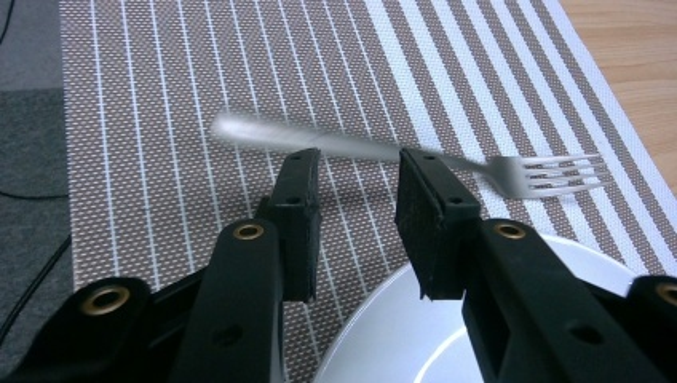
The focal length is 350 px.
From the camera's viewpoint, is the fork at pixel (364, 149) closer in than the plate at pixel (399, 335)? Answer: No
Depth reading at pixel (388, 31)? (in m) Answer: About 0.198 m
What is the distance between the camera and the striped placemat at pixel (198, 88)? (in m) Answer: About 0.160 m
